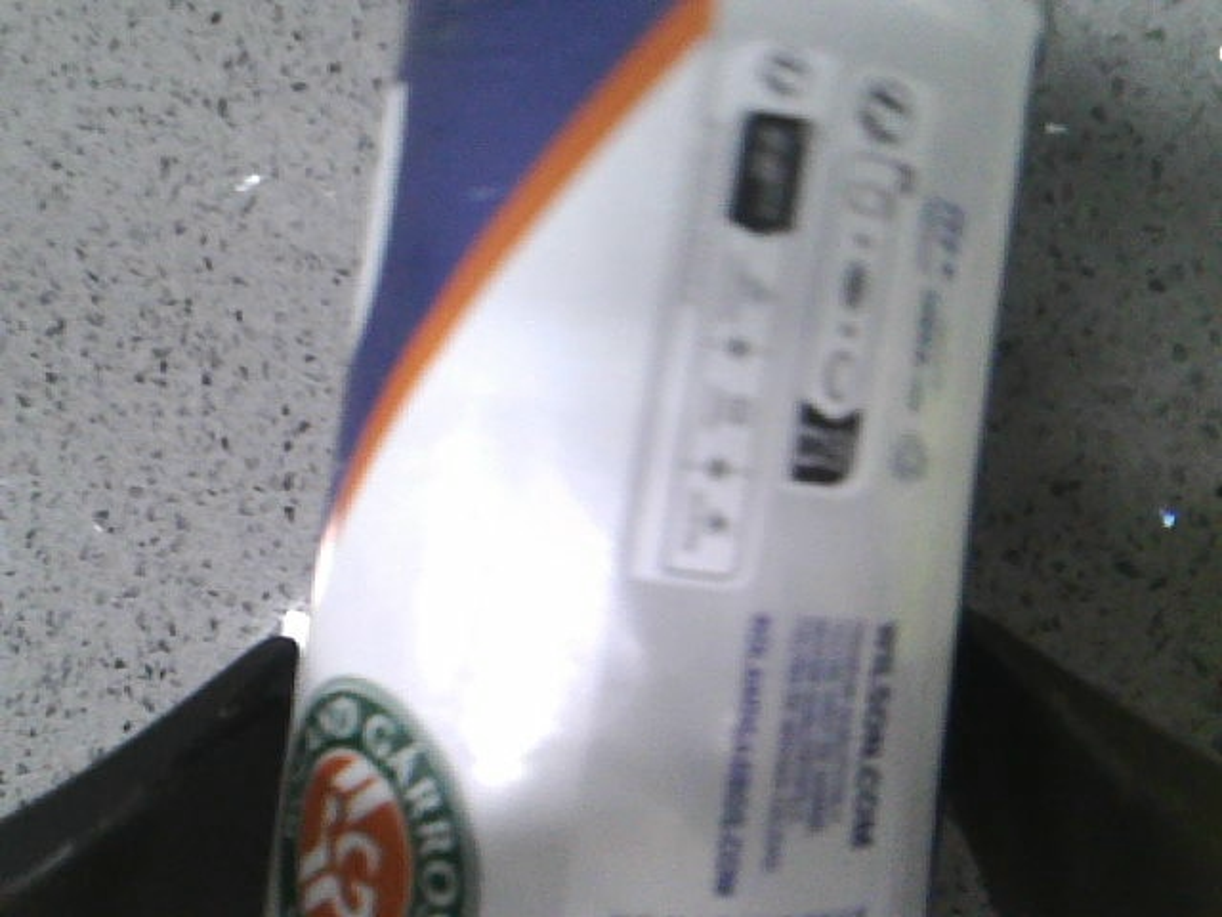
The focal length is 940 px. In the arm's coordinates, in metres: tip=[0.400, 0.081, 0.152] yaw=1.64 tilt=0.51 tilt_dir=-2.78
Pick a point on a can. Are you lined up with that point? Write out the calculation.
Can: at (671, 476)
Where the gripper would land: (629, 694)
Offset right in the picture ≈ 0.011 m
Offset up in the picture ≈ 0.023 m
Picture right, in the arm's axes = (cos(yaw), sin(yaw)) = (cos(1.64), sin(1.64)) = (-0.069, 0.998)
Picture up, in the arm's axes = (-sin(yaw), cos(yaw)) = (-0.998, -0.069)
Move = offset right * picture right + offset up * picture up = 0.011 * (-0.069, 0.998) + 0.023 * (-0.998, -0.069) = (-0.024, 0.009) m
Goal = tip + move = (0.400, 0.081) + (-0.024, 0.009) = (0.376, 0.090) m
Length of the move = sqrt((-0.024)^2 + 0.009^2) = 0.026 m
Lined up (within 0.02 m)? 0.026 >= 0.02, so no
